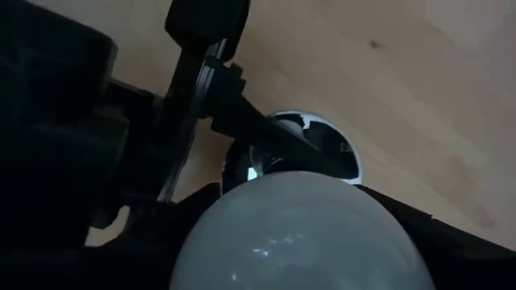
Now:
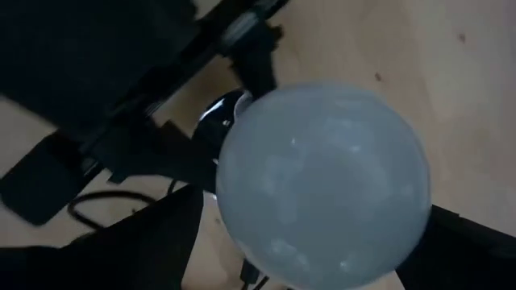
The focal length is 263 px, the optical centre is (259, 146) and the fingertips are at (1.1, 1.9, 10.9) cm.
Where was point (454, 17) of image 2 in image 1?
out of view
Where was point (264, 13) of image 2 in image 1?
[217, 61]
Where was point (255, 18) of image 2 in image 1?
[210, 68]
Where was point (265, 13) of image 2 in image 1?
[218, 60]
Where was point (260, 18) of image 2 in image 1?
[214, 67]
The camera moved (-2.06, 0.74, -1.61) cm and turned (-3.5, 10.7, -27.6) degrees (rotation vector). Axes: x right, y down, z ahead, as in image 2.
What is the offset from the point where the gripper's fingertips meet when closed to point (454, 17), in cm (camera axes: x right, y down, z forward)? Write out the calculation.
Match in image 1: out of view, so can't triangulate
Depth by eye ~ 19.6 cm
Right of the camera ~ 14.8 cm
Down from the camera ~ -9.8 cm
From the fingertips = (right, down, depth) - fingertips = (14.8, -9.8, 19.6) - (1.1, 1.9, 10.9) = (13.7, -11.7, 8.7) cm
Is that point where the fingertips would close? no
